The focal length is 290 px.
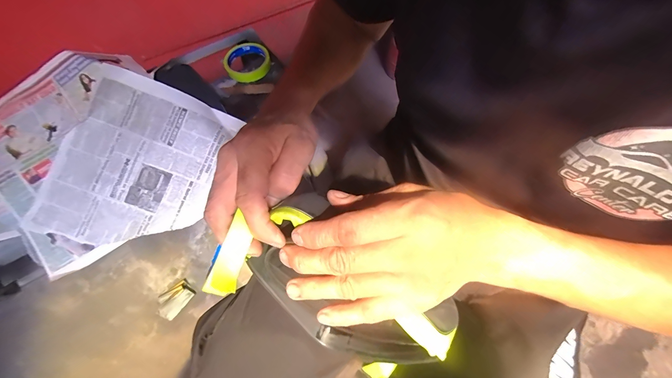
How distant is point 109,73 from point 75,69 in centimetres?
6.0

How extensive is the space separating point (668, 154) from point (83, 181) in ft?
2.16

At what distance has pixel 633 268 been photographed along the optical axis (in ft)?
0.71

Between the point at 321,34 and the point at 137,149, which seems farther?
the point at 137,149

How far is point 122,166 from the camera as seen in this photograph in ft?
1.50

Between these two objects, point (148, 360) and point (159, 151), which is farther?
point (148, 360)

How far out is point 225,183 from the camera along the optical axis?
0.22 meters

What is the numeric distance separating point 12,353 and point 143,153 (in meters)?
0.67

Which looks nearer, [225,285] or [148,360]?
[225,285]

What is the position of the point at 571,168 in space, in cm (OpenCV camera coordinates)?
(16.9, -1.5, 20.5)

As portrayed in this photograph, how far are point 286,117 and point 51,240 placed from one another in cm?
46.1

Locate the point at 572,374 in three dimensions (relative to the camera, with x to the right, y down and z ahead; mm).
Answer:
(259, 204, 313)

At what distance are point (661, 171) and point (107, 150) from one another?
2.082 ft

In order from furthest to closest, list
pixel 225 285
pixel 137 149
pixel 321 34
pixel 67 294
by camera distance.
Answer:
pixel 67 294
pixel 137 149
pixel 321 34
pixel 225 285

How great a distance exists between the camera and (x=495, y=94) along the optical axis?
0.715 feet

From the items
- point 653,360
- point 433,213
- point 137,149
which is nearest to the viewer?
point 433,213

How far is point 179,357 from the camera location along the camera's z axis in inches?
25.70

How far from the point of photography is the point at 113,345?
2.249 ft

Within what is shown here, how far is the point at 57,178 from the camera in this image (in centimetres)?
44.6

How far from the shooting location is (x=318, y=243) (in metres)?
0.19

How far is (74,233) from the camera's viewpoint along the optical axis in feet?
1.45

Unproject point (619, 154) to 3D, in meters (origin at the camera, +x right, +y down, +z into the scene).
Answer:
(0.179, -0.022, 0.181)

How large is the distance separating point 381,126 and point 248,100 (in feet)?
1.43
